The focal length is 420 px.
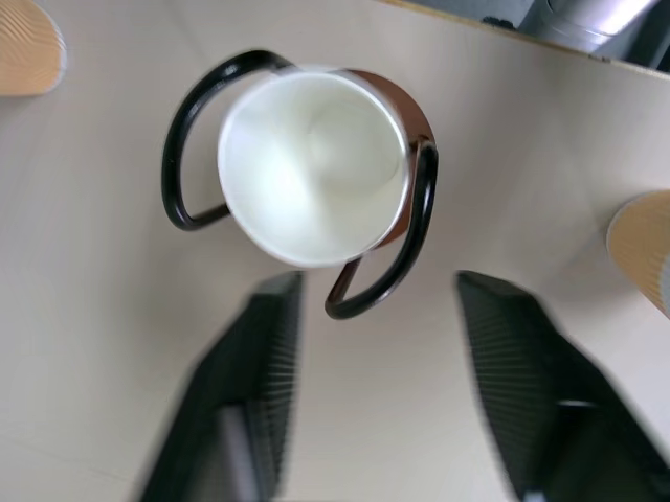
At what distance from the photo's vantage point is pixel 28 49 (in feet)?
0.72

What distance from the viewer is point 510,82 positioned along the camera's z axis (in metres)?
0.23

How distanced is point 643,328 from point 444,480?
183 millimetres

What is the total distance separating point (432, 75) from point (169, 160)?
158 millimetres

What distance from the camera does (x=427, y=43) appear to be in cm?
22.4

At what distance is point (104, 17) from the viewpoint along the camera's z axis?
23.9 cm

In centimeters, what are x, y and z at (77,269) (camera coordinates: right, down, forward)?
(-18.7, 1.2, 29.5)

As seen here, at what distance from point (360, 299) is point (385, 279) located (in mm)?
12

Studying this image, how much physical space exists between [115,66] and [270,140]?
14.2 cm

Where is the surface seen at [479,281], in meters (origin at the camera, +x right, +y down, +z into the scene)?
(0.033, 0.007, 0.096)

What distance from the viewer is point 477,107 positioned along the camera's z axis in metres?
0.23

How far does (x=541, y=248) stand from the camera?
253 millimetres

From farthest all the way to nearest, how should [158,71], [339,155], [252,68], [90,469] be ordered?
1. [90,469]
2. [158,71]
3. [339,155]
4. [252,68]

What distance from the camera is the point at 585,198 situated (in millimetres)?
241

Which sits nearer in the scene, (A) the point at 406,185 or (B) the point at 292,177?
(A) the point at 406,185

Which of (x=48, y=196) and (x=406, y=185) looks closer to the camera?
(x=406, y=185)

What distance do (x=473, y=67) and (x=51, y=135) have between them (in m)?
0.27

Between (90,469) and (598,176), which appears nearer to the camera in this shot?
(598,176)

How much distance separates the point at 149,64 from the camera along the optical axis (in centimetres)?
24.5

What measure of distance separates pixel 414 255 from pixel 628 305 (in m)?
0.20

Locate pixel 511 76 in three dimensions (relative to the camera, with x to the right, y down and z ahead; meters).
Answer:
(0.097, -0.098, 0.226)

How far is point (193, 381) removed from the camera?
7.5cm

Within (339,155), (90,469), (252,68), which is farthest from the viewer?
(90,469)
